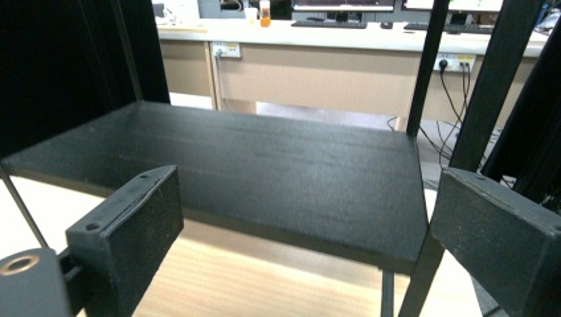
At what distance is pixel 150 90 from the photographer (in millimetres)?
1408

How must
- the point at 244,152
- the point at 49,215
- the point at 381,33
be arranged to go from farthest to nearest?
the point at 381,33 → the point at 49,215 → the point at 244,152

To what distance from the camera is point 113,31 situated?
1249mm

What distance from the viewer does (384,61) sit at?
4.288 feet

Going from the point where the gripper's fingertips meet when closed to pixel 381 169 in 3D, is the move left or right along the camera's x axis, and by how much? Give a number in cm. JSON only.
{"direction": "right", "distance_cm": 8.6}

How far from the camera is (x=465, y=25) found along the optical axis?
1344 millimetres

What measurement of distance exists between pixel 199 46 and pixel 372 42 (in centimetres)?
88.9

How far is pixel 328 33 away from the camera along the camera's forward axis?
1.341m

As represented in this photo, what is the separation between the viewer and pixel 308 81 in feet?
4.836

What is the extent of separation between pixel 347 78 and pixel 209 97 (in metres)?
0.787

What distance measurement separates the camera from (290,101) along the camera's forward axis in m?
1.564

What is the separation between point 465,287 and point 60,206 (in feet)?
2.118

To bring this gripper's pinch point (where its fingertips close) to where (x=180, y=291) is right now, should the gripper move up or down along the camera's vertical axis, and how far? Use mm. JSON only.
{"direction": "down", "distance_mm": 161}

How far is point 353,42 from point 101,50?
1.126m

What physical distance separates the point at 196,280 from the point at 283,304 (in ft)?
0.389

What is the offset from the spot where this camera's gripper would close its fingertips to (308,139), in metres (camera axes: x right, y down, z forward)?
(0.023, -0.027, 0.208)

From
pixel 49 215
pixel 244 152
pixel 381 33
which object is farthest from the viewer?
pixel 381 33

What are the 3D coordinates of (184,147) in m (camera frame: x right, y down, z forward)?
(-0.103, -0.012, 0.311)

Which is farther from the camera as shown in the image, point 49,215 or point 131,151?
point 49,215

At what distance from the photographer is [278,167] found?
277 millimetres

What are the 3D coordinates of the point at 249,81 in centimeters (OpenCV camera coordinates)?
(-17.0, -42.6, 159.1)

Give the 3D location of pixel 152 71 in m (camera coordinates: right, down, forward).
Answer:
(-0.607, -0.411, 1.365)

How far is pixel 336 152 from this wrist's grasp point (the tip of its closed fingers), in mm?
191

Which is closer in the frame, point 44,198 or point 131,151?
point 131,151

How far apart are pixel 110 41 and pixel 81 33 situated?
10.9 centimetres

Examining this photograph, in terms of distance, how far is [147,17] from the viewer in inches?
49.14

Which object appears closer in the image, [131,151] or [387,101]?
[131,151]
